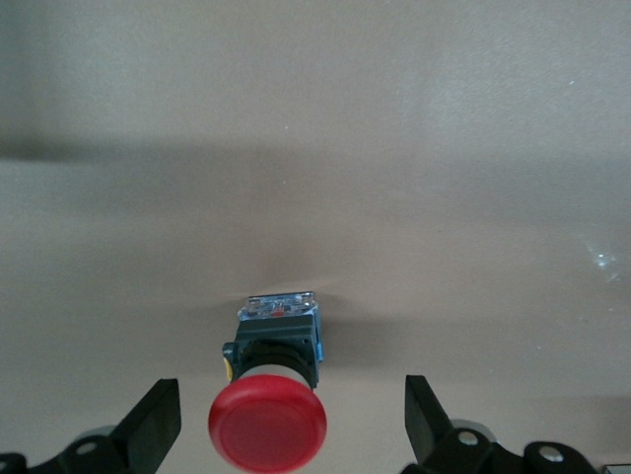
fingertip distance (the red button) - 4cm
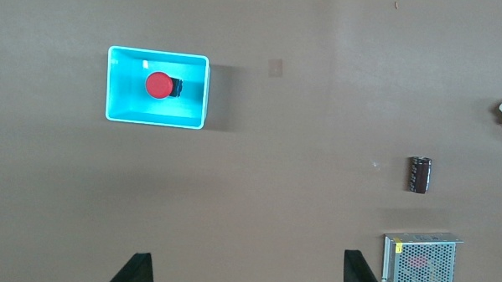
fingertip distance (the red button) - 36cm
